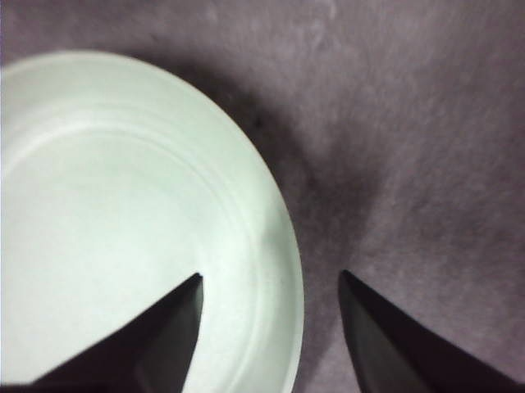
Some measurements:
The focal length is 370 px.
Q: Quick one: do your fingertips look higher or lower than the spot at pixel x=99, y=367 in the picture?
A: The fingertips are higher in the picture.
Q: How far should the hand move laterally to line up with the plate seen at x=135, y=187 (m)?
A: Estimate: 0.063 meters to the left.
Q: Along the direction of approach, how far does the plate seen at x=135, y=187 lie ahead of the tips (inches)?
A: About 2.4 inches.
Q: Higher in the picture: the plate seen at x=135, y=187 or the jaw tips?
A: The plate seen at x=135, y=187 is higher in the picture.
